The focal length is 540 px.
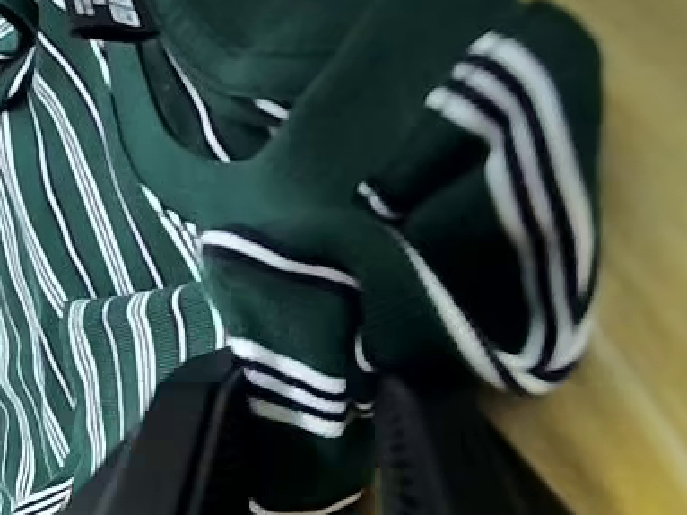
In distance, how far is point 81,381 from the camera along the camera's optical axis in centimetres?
15.7

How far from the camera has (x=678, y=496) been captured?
0.229ft

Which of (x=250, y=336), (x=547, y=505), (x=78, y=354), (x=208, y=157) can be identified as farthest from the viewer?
(x=78, y=354)

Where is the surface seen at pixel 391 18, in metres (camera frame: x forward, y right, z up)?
(0.087, 0.007, 0.036)

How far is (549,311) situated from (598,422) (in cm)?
1.7

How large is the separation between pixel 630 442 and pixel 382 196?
47 millimetres

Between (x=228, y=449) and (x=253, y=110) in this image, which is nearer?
(x=228, y=449)

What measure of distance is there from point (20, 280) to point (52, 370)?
0.040 m

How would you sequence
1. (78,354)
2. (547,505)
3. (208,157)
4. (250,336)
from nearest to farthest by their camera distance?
(547,505) < (250,336) < (208,157) < (78,354)

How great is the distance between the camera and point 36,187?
0.589 feet

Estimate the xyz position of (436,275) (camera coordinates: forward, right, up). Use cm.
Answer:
(7.5, 1.3, -0.3)

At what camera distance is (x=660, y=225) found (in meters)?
0.073

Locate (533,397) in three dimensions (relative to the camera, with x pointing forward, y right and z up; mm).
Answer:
(75, 26, -19)

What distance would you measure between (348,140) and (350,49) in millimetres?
14

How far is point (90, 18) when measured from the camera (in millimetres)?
148

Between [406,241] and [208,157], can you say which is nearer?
[406,241]

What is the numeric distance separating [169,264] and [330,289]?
66mm

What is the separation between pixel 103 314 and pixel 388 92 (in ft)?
0.347

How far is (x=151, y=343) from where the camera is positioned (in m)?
0.130

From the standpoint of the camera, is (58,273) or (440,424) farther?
(58,273)

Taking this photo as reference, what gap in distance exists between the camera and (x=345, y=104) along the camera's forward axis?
87mm

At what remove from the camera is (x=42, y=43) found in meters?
0.170

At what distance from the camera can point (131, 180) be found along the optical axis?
0.455 feet
